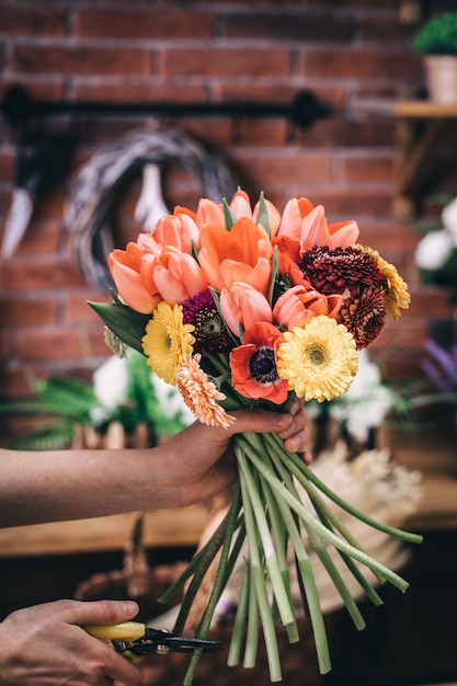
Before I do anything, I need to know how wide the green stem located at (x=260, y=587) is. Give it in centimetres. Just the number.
0.8
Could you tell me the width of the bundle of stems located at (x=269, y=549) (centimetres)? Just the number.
19.6
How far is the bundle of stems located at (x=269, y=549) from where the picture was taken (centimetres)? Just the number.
108.2
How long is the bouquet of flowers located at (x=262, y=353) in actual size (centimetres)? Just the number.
42.5
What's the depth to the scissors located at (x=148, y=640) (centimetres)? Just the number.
108.8
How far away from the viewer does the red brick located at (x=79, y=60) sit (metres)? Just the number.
1.893
